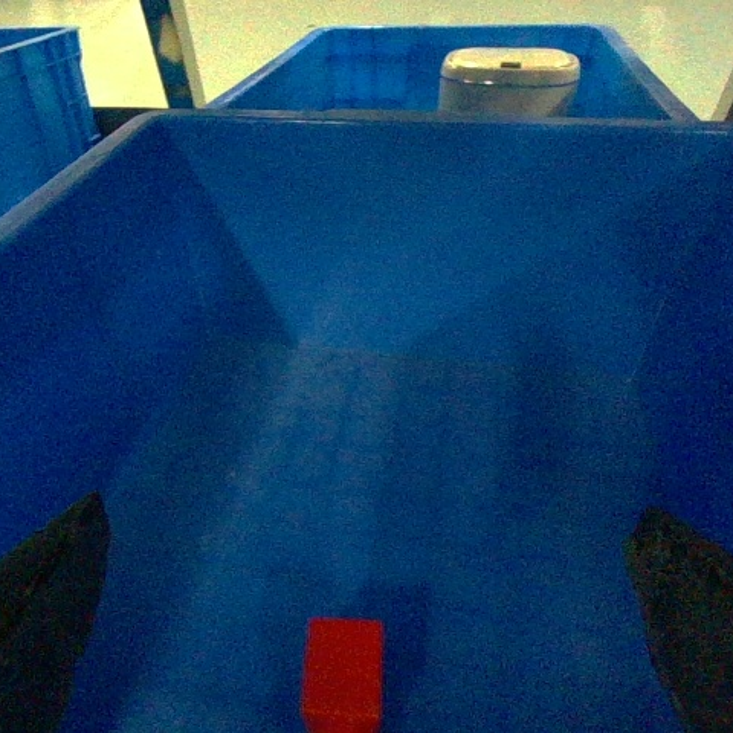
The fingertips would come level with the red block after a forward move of 3.1 inches.
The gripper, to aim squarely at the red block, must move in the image down.
